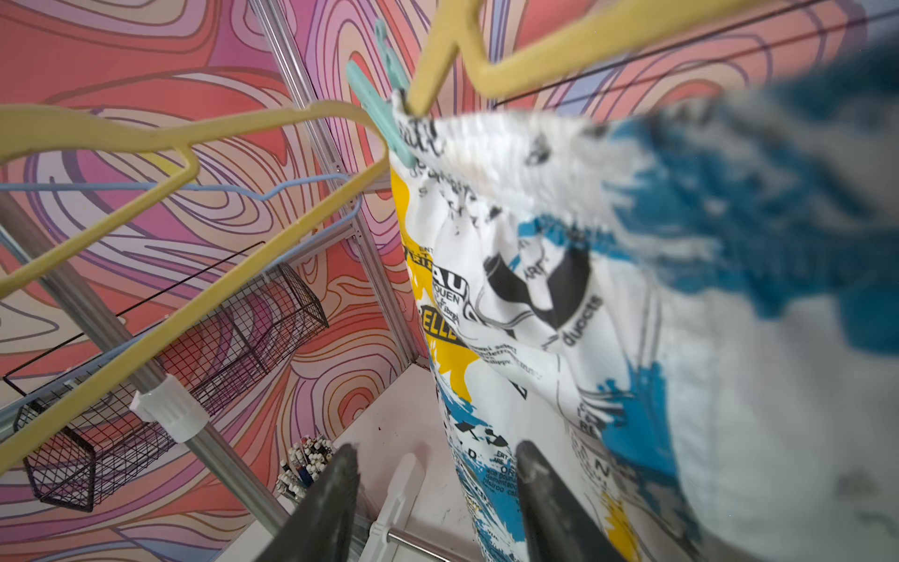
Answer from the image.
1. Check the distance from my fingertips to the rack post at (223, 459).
~29.7 centimeters
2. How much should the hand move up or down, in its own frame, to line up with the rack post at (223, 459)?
18.1 centimeters down
